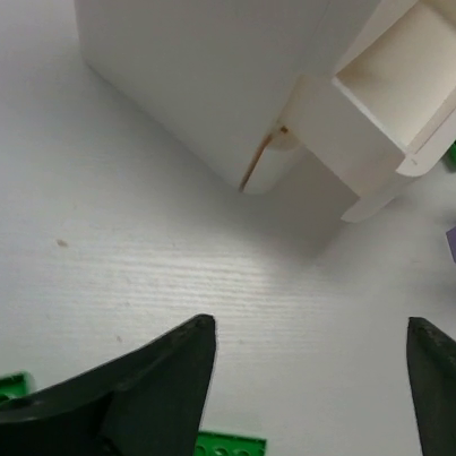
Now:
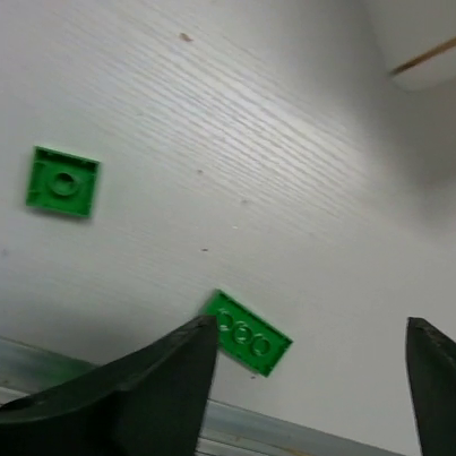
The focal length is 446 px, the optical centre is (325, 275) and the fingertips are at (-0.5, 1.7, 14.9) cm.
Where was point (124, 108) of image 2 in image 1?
[32, 319]
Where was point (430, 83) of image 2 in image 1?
[272, 181]
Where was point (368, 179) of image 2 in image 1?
[265, 275]
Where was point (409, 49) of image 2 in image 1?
[240, 166]
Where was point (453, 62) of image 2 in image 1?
[273, 159]
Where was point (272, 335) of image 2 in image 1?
[245, 444]
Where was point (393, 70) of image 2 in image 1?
[239, 186]
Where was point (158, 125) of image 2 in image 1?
[67, 318]
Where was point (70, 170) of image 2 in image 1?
[3, 390]
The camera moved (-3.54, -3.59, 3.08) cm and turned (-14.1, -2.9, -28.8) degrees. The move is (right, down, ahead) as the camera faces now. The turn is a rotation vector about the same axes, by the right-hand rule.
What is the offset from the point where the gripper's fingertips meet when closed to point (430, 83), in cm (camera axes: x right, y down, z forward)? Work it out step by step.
In image 1: (272, 181)
Lens distortion: small
With the camera's turn undone = (272, 181) rotated by (14.1, 2.9, 28.8) degrees = (375, 53)
Parallax in x = 375 - 430 = -55 px
Pixels from centre = 375 - 325 = 50 px
Depth = (focal length * move right - pixels from centre * move ahead) / parallax = (446 * (-3.54) - 50 * 3.08) / (-55) = (-1578.84 - 154) / (-55) = -1732.84 / (-55) = 31.5 cm
Right of the camera: about 7.5 cm
Down from the camera: about -13.7 cm
Offset = (right, down, depth) - fingertips = (7.5, -13.7, 31.5) - (-0.5, 1.7, 14.9) = (8.0, -15.4, 16.6) cm
Between the fingers? no
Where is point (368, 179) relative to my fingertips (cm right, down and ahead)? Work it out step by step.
In image 1: (265, 275)
Lens distortion: small
With the camera's turn undone = (265, 275) rotated by (14.1, 2.9, 28.8) degrees = (321, 143)
Parallax in x = 321 - 368 = -47 px
Pixels from centre = 321 - 325 = -4 px
Depth = (focal length * move right - pixels from centre * move ahead) / parallax = (446 * (-3.54) - (-4) * 3.08) / (-47) = (-1578.84 - (-12.32)) / (-47) = -1566.52 / (-47) = 33.3 cm
Right of the camera = (x - centre x) * depth / focal length = (368 - 325) * 33.3 / 446 = 3.2 cm
Down from the camera = (y - centre y) * depth / focal length = (179 - 275) * 33.3 / 446 = -7.2 cm
Offset = (right, down, depth) - fingertips = (3.2, -7.2, 33.3) - (-0.5, 1.7, 14.9) = (3.7, -8.9, 18.4) cm
Between the fingers? no
